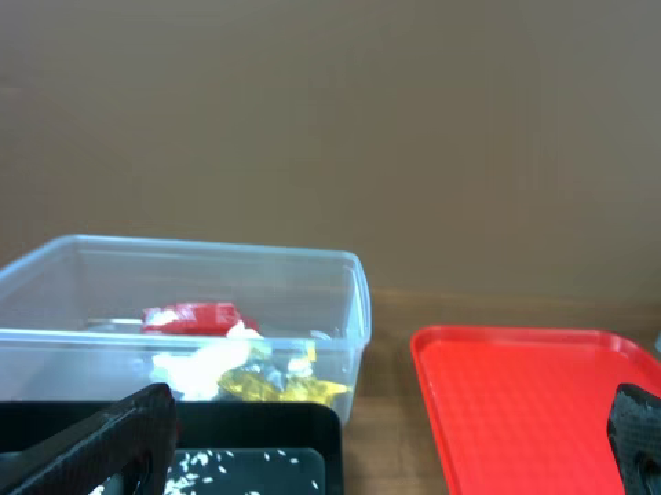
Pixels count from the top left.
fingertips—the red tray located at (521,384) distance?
42.3 centimeters.
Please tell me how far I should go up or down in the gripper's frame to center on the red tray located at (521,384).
Down: 27.0 centimeters.
